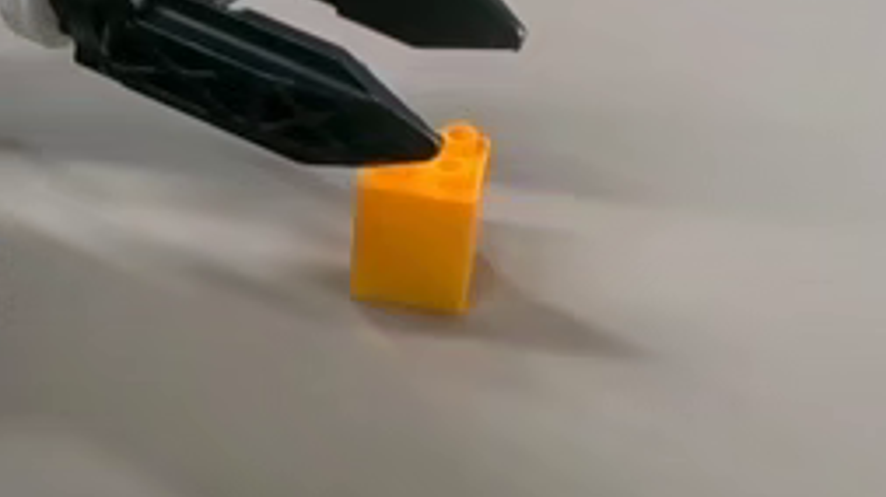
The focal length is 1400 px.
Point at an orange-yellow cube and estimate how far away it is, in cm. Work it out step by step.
Pixel: (425, 204)
Edge pixels: (360, 207), (478, 221)
Size in the image = √((478 - 360)² + (221 - 207)²) = 119 px
Physical size ≈ 2.8 cm
Distance from the camera = focal length × physical size / size in the image = 1400 × 2.8 / 119 = 32.9 cm
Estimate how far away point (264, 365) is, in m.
0.331
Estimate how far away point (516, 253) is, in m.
0.370
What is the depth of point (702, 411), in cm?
32.2
